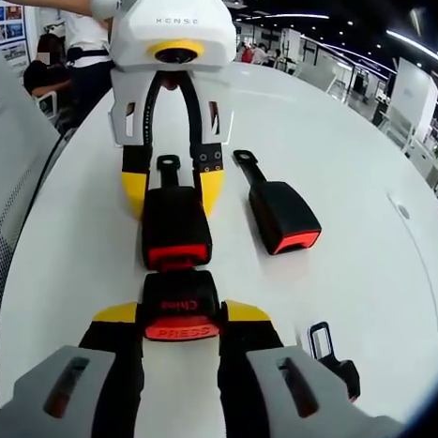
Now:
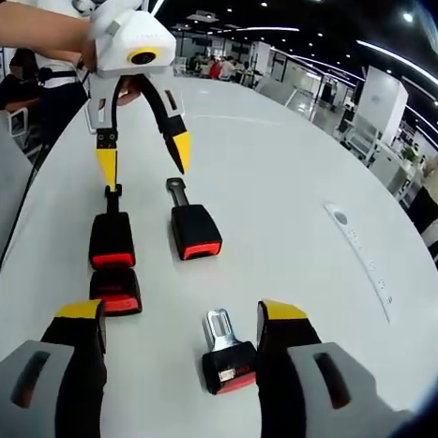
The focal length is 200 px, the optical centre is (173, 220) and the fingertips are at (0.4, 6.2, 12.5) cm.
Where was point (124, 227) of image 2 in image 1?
[194, 206]
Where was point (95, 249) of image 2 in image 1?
[151, 239]
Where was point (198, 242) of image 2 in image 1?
[294, 231]
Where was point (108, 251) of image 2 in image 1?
[174, 241]
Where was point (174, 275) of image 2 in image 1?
[261, 274]
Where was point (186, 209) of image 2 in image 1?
[268, 187]
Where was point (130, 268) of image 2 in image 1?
[204, 269]
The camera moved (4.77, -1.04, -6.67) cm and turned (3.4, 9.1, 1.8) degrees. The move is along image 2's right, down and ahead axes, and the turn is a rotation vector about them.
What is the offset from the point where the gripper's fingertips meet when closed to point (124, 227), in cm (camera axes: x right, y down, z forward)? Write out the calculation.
Same point in image 1: (194, 206)
Lens distortion: small
Without the rotation = (194, 206) rotated by (-3.4, -9.1, -1.8) degrees = (162, 218)
Shift in x = 162 - 124 = 38 px
Pixels from centre = 162 - 173 = -11 px
Depth = (focal length * move right - pixels from centre * move ahead) / shift = (200 * 4.77 - (-11) * (-6.67)) / 38 = (954 - 73.37) / 38 = 880.63 / 38 = 23.2 cm
Right of the camera ~ -5.9 cm
Down from the camera ~ 0.8 cm
Offset = (right, down, depth) - fingertips = (-5.9, 0.8, 23.2) - (0.4, 6.2, 12.5) = (-6.3, -5.4, 10.7) cm
If I closed now, would that point be between the fingertips? no
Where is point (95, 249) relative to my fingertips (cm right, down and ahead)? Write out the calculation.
Same point in image 1: (151, 239)
Lens distortion: too large to triangulate
Depth by eye ~ 19.4 cm
Right of the camera ~ -8.1 cm
Down from the camera ~ 3.0 cm
Offset = (right, down, depth) - fingertips = (-8.1, 3.0, 19.4) - (0.4, 6.2, 12.5) = (-8.5, -3.2, 6.9) cm
If I closed now, would that point be between the fingertips? no
